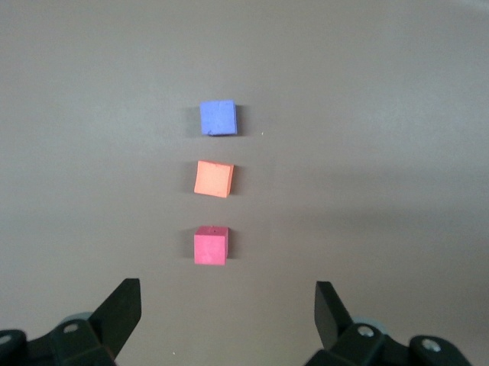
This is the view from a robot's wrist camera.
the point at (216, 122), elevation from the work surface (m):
0.057
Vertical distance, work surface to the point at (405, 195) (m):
0.000
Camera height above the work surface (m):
0.602
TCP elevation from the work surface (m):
0.449
